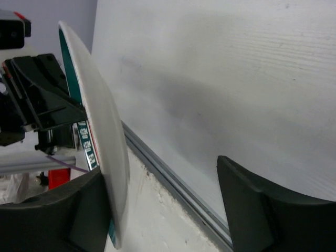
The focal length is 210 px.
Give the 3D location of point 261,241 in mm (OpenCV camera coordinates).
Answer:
(35, 43, 78)

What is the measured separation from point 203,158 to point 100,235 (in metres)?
0.22

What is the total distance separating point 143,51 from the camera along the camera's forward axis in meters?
0.43

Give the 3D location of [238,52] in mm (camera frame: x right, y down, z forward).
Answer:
(84, -93, 255)

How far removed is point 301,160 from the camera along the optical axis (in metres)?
0.20

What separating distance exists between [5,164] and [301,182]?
907mm

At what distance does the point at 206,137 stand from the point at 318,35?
0.17 m

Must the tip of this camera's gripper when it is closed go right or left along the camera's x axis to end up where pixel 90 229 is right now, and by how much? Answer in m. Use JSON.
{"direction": "left", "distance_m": 0.034}

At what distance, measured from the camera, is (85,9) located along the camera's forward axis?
2.180 ft

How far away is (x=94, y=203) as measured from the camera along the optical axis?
97mm

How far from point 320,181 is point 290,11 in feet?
0.56

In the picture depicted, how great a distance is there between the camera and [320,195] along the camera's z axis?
190 millimetres

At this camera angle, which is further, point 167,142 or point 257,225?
point 167,142

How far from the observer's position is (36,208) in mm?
56

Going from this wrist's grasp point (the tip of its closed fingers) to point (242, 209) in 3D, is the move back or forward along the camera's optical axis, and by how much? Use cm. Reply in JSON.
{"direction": "back", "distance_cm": 5.2}

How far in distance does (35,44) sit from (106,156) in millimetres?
709

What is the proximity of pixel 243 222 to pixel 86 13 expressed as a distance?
2.545ft

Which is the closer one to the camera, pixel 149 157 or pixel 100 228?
pixel 100 228

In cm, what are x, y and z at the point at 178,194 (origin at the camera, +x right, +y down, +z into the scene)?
(1.4, 11.4, 35.0)

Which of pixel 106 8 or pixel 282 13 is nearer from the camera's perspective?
pixel 282 13

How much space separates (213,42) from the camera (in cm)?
28.6

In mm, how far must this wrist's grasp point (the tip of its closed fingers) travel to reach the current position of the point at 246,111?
143

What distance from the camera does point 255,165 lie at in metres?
0.24

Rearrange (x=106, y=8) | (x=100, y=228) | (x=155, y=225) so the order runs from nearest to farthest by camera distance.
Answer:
(x=100, y=228), (x=155, y=225), (x=106, y=8)

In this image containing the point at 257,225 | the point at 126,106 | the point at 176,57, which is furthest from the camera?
the point at 126,106

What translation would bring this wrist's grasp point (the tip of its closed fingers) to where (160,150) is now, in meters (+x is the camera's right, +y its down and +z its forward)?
(-0.018, 0.019, 0.243)

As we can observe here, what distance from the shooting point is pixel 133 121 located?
47.1 centimetres
